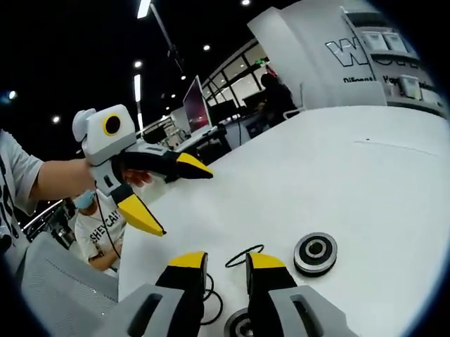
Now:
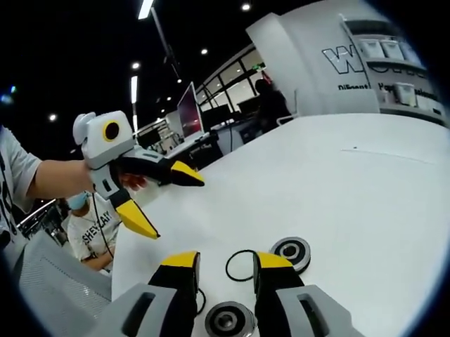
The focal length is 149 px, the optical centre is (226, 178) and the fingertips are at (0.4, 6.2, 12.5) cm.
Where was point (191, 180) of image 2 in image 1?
[198, 172]
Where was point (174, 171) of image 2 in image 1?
[180, 163]
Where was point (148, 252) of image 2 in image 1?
[155, 250]
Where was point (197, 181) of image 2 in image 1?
[205, 173]
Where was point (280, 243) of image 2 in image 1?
[305, 239]
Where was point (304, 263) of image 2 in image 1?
[330, 262]
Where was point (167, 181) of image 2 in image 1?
[174, 176]
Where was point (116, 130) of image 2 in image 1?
[117, 123]
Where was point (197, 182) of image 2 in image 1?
[205, 174]
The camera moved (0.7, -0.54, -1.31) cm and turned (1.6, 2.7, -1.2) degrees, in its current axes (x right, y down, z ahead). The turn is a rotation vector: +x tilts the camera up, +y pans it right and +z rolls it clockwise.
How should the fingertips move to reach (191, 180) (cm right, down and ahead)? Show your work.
Match in image 1: (198, 172)
Lens distortion: small
Corrected for the turn = (198, 172) rotated by (-1.6, -2.7, 1.2) degrees = (191, 175)
Parallax in y = 175 − 180 = -5 px, too small to triangulate
Depth by eye ≈ 18.4 cm
Right of the camera = (x − centre x) × depth / focal length = (191 − 226) × 18.4 / 149 = -4.3 cm
Down from the camera = (y − centre y) × depth / focal length = (180 − 178) × 18.4 / 149 = 0.2 cm
From the fingertips = (right, down, depth) − fingertips = (-4.3, 0.2, 18.4) − (0.4, 6.2, 12.5) = (-4.7, -6.0, 5.9) cm
Between the fingers? no
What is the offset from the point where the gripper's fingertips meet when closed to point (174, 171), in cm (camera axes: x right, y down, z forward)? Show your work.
Match in image 1: (180, 163)
Lens distortion: small
Corrected for the turn = (180, 163) rotated by (-1.6, -2.7, 1.2) degrees = (173, 166)
Parallax in y = 166 − 171 = -5 px, too small to triangulate
Depth by eye ≈ 18.0 cm
Right of the camera ≈ -6.5 cm
Down from the camera ≈ -0.9 cm
From the fingertips = (right, down, depth) − fingertips = (-6.5, -0.9, 18.0) − (0.4, 6.2, 12.5) = (-6.9, -7.1, 5.5) cm
Between the fingers? no
